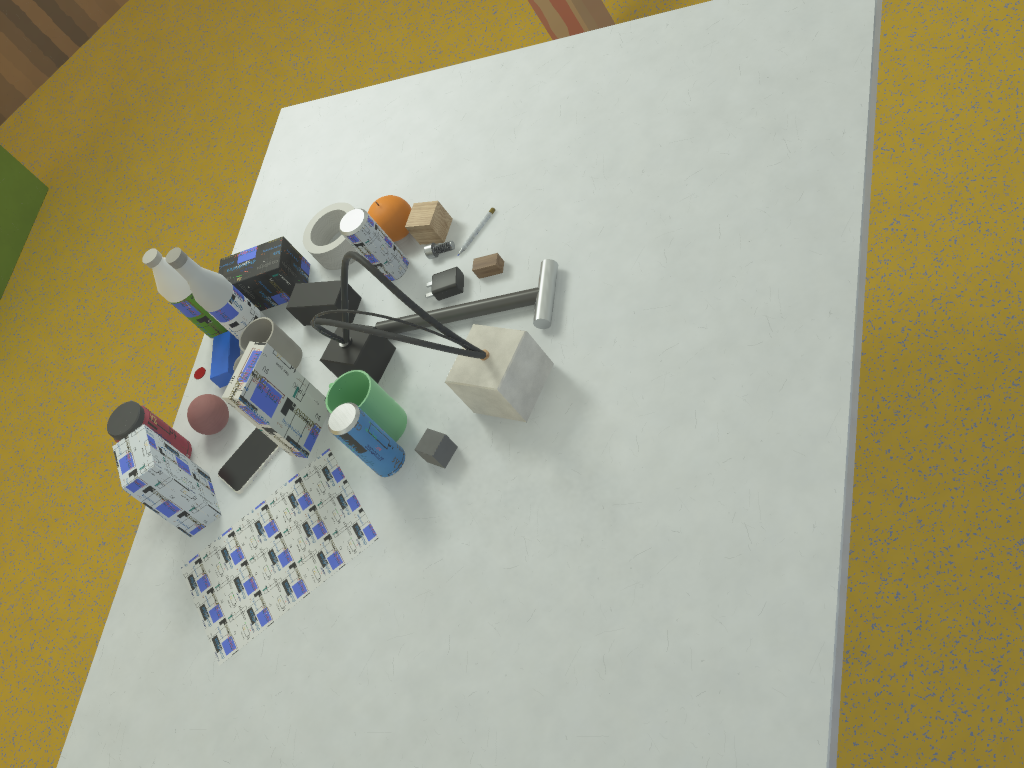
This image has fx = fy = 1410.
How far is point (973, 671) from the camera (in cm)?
237.9
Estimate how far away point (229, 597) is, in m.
2.095
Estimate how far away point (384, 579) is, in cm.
197.3
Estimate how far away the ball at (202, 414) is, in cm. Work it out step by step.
Real size ≈ 6.4 cm
Edge pixels: (187, 414), (228, 414)
Size in the image = 228 - 187 = 41 px
Depth = focal length × real size / size in the image = 1410 × 6.4 / 41 = 220.1 cm
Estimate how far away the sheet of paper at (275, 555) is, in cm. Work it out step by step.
Real size ≈ 29.4 cm
Edge pixels: (200, 616), (353, 493)
Size in the image = √((353 - 200)² + (616 - 493)²) = 196 px
Depth = focal length × real size / size in the image = 1410 × 29.4 / 196 = 211.5 cm
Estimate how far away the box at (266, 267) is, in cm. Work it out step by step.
Real size ≈ 11.5 cm
Edge pixels: (242, 292), (290, 244)
Size in the image = √((290 - 242)² + (292 - 244)²) = 68 px
Depth = focal length × real size / size in the image = 1410 × 11.5 / 68 = 238.5 cm
